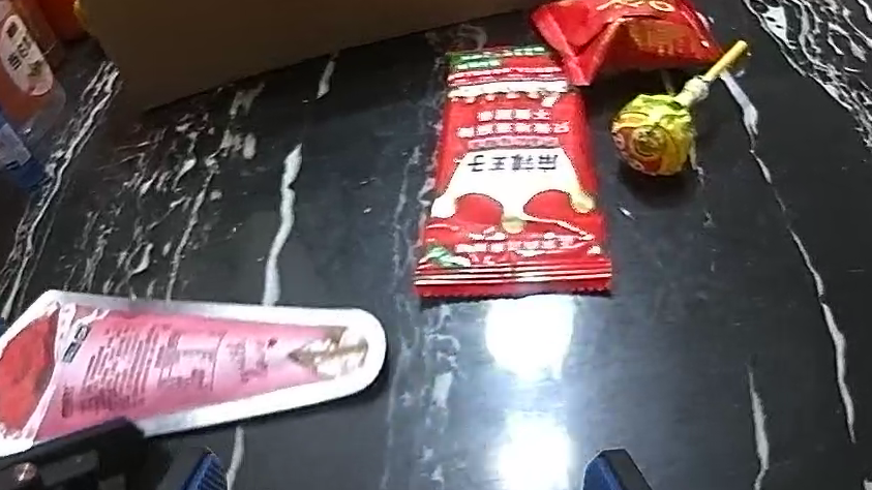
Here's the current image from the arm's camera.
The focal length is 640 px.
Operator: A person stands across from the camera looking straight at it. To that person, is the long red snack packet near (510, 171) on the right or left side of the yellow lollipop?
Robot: Right.
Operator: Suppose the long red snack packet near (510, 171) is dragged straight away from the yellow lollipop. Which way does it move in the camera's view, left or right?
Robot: Left.
